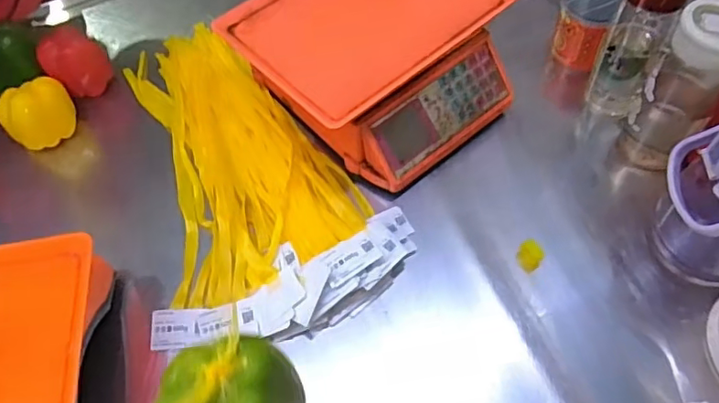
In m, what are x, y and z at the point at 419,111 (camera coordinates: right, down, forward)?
(0.071, -0.108, 0.674)

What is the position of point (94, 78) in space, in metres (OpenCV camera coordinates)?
(-0.369, -0.172, 0.779)

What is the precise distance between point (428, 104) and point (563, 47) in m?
0.242

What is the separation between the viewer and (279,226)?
25.31 inches

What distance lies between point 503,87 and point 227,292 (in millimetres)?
418

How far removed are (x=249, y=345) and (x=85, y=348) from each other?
31.0 cm

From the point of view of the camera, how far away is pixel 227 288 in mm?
617

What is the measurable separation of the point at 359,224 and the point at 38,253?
0.323m

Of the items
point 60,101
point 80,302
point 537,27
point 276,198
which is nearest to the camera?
point 80,302

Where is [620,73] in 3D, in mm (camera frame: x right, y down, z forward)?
(315, -155, 684)

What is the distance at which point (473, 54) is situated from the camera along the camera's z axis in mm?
695

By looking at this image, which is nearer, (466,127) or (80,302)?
(80,302)

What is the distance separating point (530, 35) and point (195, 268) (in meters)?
0.641

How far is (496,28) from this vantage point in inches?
36.53

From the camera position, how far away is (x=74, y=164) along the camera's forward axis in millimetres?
787

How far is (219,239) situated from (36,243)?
18.7 centimetres

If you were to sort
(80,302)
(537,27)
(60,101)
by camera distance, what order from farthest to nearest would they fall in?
(537,27) > (60,101) > (80,302)

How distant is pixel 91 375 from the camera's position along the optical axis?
57.4cm

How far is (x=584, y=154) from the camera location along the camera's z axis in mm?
805

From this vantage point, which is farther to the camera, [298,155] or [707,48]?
[298,155]

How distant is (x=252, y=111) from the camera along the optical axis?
74.6cm

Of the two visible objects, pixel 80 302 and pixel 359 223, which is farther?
pixel 359 223

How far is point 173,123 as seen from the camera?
760 mm
